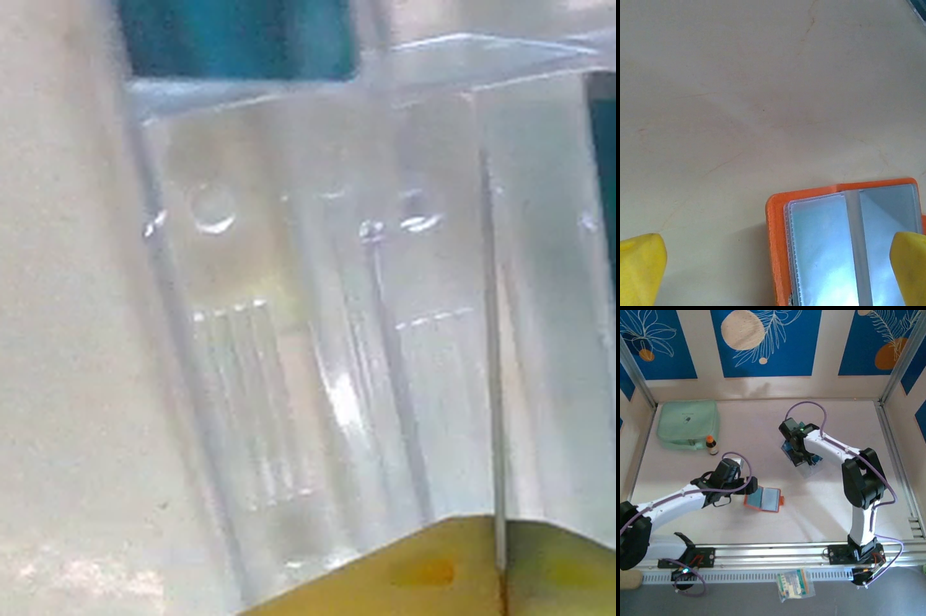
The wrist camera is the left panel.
**Question:** Distance of point (573, 573) from the lens?
a: 165 millimeters
b: 80 millimeters
**Answer:** b

**Question:** Distance of point (221, 361) from the lens?
a: 300 millimeters
b: 154 millimeters
**Answer:** b

**Question:** Distance of point (239, 138) from the lens?
a: 253 millimeters
b: 45 millimeters
c: 143 millimeters
d: 81 millimeters
**Answer:** c

**Question:** Distance of point (239, 441) from the lens?
a: 158 millimeters
b: 262 millimeters
**Answer:** a

**Question:** Distance of point (397, 557) from the lens?
a: 171 millimeters
b: 84 millimeters
c: 21 millimeters
d: 42 millimeters
**Answer:** b

